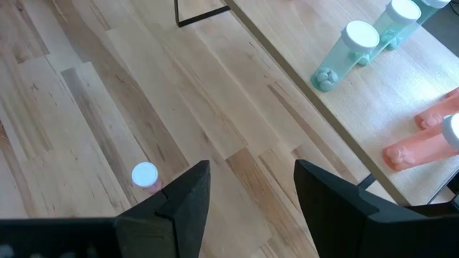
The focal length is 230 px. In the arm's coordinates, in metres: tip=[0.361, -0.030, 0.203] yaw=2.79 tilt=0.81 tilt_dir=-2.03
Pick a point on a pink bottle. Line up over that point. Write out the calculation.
Pink bottle: pixel (431, 145)
Where the gripper would land: (224, 214)
Error right in the image ≈ 0.133 m
Error up in the image ≈ 0.029 m
Image right, in the arm's axes = (cos(yaw), sin(yaw)) = (cos(2.79), sin(2.79)) = (-0.939, 0.344)
Image up, in the arm's axes = (-sin(yaw), cos(yaw)) = (-0.344, -0.939)
Move = error right · image right + error up · image up = 0.133 · (-0.939, 0.344) + 0.029 · (-0.344, -0.939) = (-0.135, 0.019) m
Goal = tip + move = (0.361, -0.030) + (-0.135, 0.019) = (0.226, -0.011) m
Length of the move = √((-0.135)² + 0.019²) = 0.136 m
Lined up before the move (within 0.02 m)? 0.136 ≥ 0.02, so no
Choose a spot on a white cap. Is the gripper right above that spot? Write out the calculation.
White cap: pixel (359, 33)
Where the gripper would land: (224, 214)
Error right in the image ≈ 0.081 m
Error up in the image ≈ 0.103 m
Image right, in the arm's axes = (cos(yaw), sin(yaw)) = (cos(2.79), sin(2.79)) = (-0.939, 0.344)
Image up, in the arm's axes = (-sin(yaw), cos(yaw)) = (-0.344, -0.939)
Move = error right · image right + error up · image up = 0.081 · (-0.939, 0.344) + 0.103 · (-0.344, -0.939) = (-0.111, -0.069) m
Goal = tip + move = (0.361, -0.030) + (-0.111, -0.069) = (0.250, -0.099) m
Length of the move = √((-0.111)² + (-0.069)²) = 0.131 m
Lined up (within 0.02 m)? 0.131 ≥ 0.02, so no
